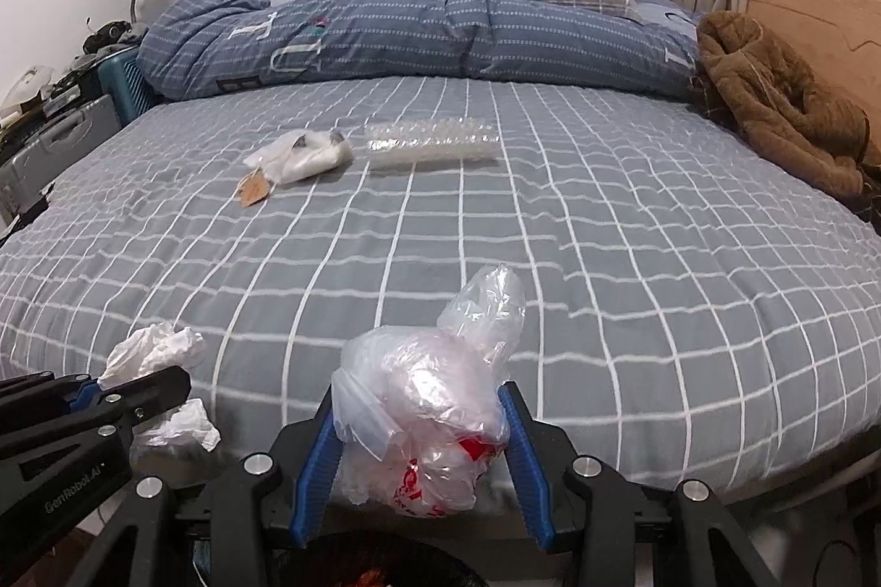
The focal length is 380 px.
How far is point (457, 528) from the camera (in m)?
0.303
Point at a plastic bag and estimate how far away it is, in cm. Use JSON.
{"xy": [422, 427], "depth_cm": 9.7}
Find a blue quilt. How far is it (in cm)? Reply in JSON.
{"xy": [219, 40], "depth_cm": 78.3}
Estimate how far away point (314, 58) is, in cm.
77.0
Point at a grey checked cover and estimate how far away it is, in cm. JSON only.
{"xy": [718, 324], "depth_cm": 21.6}
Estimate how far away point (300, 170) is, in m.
0.363
